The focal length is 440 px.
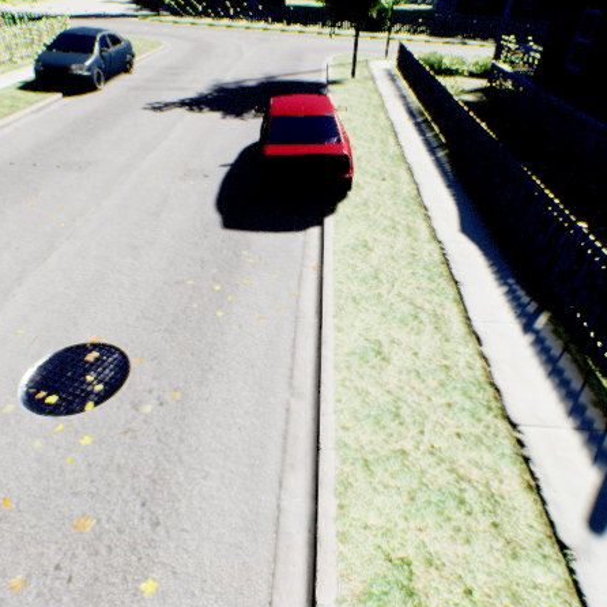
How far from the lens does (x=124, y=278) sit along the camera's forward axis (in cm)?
680

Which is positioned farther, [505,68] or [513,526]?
[505,68]

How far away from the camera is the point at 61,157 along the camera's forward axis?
10.6 metres

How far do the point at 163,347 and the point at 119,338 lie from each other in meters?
0.62

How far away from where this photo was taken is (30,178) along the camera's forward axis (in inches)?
376

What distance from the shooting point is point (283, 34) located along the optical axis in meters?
31.1

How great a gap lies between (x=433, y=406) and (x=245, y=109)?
13.0 m

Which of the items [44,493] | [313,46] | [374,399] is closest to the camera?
[44,493]

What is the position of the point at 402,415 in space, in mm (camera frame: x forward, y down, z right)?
(4779, 1234, 1098)

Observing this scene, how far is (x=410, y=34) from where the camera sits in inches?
1375

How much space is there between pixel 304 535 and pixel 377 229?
5.66 m

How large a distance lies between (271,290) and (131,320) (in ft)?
6.58

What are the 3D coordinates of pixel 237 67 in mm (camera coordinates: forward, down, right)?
(20487, -11171, -3073)

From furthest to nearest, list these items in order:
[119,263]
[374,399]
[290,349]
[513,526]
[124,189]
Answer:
1. [124,189]
2. [119,263]
3. [290,349]
4. [374,399]
5. [513,526]

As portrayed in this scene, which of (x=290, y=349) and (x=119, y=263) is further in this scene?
(x=119, y=263)

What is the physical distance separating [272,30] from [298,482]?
35898mm

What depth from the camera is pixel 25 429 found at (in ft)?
15.3

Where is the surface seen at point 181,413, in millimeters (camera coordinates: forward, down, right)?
(4878, 1195, -1320)

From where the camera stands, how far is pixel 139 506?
13.3ft

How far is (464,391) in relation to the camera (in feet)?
16.7

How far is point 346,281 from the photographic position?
6.78 meters

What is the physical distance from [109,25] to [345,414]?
34706mm

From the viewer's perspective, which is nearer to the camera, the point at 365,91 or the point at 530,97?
the point at 530,97
